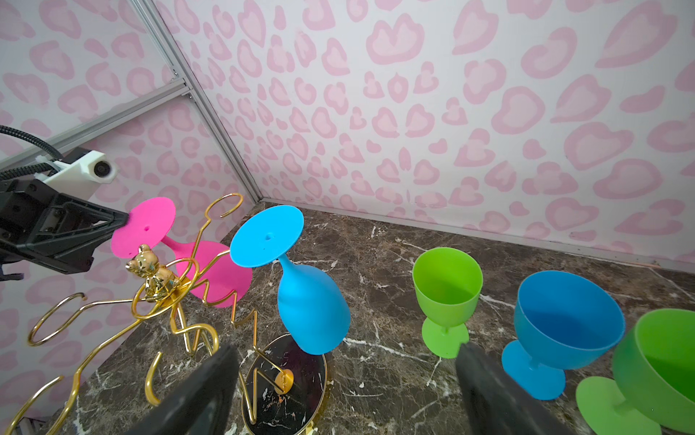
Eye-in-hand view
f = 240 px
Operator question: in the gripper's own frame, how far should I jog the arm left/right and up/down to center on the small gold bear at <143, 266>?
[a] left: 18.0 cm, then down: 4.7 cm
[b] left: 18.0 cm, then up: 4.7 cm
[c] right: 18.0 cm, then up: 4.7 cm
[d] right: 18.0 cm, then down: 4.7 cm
a

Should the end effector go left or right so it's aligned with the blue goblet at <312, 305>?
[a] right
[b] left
b

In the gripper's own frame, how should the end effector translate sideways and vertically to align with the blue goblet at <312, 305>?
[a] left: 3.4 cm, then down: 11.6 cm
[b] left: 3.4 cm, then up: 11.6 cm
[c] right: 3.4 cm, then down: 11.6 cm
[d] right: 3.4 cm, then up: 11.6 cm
a

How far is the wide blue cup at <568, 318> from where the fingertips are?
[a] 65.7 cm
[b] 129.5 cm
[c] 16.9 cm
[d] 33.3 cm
d

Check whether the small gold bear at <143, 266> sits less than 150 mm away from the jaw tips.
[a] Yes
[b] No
b

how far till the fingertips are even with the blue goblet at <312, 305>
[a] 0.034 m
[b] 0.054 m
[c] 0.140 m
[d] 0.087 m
c

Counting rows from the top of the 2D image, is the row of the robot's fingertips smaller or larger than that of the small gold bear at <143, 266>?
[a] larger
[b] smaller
a

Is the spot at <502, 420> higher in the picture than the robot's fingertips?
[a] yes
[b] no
b

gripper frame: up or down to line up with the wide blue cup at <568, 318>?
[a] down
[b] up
a

